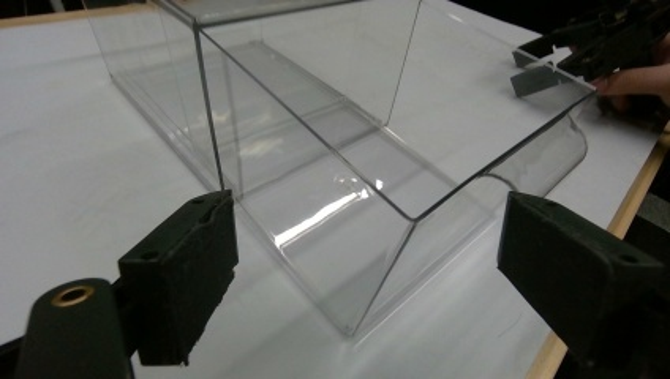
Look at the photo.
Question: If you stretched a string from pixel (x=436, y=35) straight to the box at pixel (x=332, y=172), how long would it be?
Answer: 12.1 cm

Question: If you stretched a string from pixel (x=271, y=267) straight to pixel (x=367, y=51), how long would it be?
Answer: 16.8 cm

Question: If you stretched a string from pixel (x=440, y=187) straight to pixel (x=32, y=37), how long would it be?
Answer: 40.6 cm

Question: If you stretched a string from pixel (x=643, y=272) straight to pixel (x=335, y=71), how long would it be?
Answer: 23.0 cm

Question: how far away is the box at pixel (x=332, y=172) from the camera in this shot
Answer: 24.8 cm

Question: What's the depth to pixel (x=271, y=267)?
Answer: 18.9 cm

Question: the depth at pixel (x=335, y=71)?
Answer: 25.8 cm

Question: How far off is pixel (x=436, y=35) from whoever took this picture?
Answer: 23.8 cm

